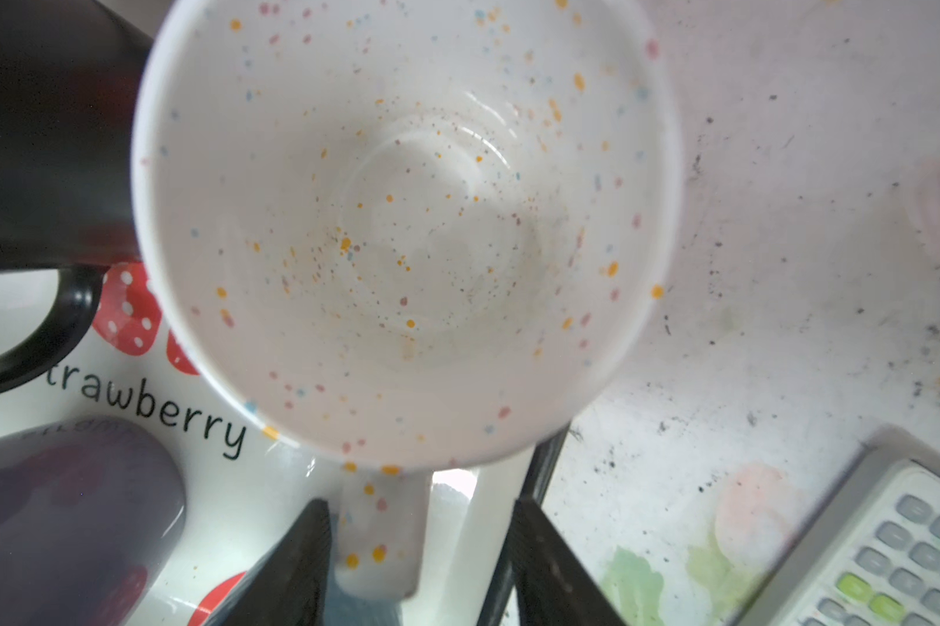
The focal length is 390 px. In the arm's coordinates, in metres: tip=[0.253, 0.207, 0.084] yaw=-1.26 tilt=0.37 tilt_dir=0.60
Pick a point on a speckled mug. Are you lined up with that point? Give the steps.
Speckled mug: pixel (477, 245)
Going straight down, the gripper lands at: (417, 521)
Offset right in the picture ~ 0.016 m
Offset up in the picture ~ 0.062 m
Picture right, in the arm's axes = (cos(yaw), sin(yaw)) = (cos(-1.26), sin(-1.26)) = (0.306, -0.952)
Picture up, in the arm's axes = (-sin(yaw), cos(yaw)) = (0.952, 0.306)
Move = offset right * picture right + offset up * picture up = 0.016 * (0.306, -0.952) + 0.062 * (0.952, 0.306) = (0.064, 0.004) m
New position = tip + move = (0.253, 0.207) + (0.064, 0.004) = (0.317, 0.211) m
Distance to move = sqrt(0.064**2 + 0.004**2) = 0.064 m
Lined up (within 0.02 m)? 0.064 >= 0.02, so no
